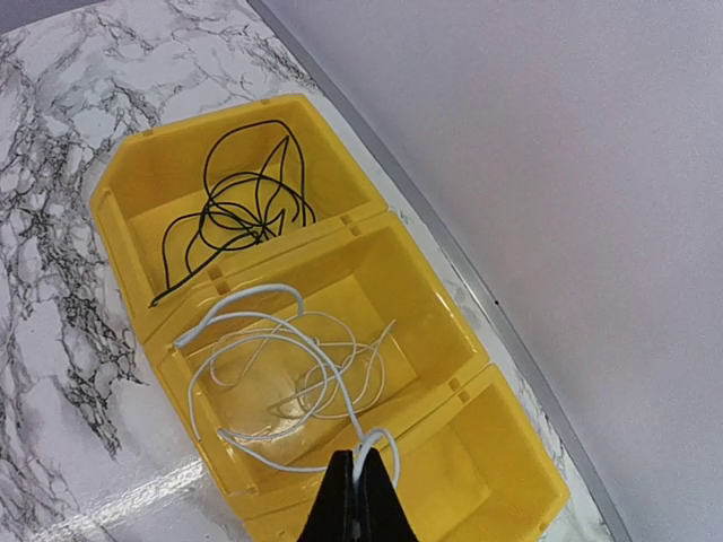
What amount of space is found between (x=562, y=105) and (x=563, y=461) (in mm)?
313

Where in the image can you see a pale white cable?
(296,342)

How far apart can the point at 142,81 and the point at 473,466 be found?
1.578 feet

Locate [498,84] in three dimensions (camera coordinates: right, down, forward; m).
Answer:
(0.117, -0.147, 0.273)

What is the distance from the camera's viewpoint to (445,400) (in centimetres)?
21.1

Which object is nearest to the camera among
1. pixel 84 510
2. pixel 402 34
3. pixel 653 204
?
pixel 84 510

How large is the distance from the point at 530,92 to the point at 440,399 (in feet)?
0.752

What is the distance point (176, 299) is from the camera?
0.195 m

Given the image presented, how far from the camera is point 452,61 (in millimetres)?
297

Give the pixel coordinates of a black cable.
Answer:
(232,208)

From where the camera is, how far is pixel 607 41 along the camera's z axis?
188mm

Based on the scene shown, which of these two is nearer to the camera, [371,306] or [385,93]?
[371,306]

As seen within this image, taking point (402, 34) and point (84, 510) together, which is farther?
point (402, 34)

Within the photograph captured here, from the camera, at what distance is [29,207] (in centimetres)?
24.7

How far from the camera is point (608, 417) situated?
297mm

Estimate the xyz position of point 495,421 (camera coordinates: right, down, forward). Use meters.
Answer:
(0.096, 0.103, 0.236)

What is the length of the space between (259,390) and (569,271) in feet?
0.850

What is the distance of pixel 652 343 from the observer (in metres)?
0.241

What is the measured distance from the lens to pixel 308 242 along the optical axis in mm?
226
